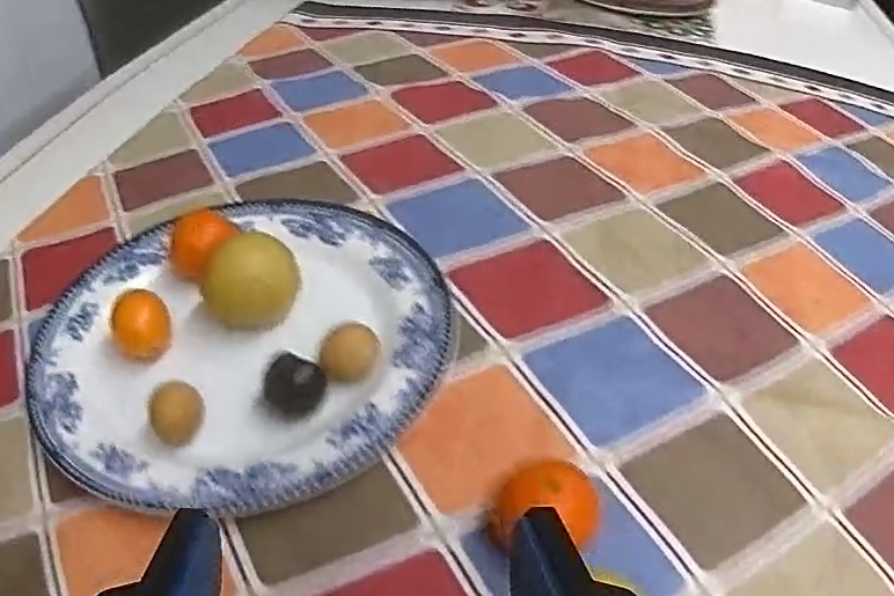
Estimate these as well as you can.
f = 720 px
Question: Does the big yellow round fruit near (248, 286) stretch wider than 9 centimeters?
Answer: No.

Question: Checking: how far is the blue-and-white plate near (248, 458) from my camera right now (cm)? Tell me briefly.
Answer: About 30.0 centimeters.

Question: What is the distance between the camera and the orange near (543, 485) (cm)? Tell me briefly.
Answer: 24.7 centimeters.

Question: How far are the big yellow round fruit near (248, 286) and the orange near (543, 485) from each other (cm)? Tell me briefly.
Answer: Straight line: 17.0 centimeters.

